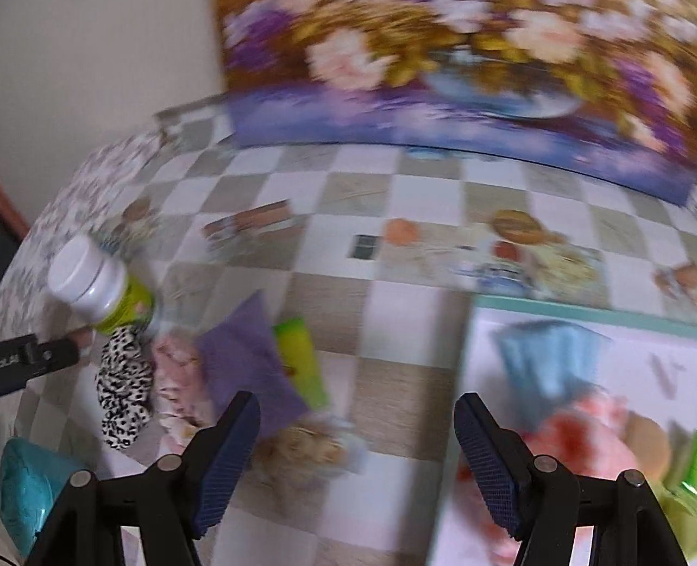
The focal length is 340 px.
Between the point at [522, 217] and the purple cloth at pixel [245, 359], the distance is 254 millimetres.
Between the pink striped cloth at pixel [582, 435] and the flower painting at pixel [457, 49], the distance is 327 millimetres.
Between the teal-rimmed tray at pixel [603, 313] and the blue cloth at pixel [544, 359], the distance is 62 millimetres.
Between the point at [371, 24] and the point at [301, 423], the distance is 355 millimetres.
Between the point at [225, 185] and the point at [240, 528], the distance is 331 millimetres.
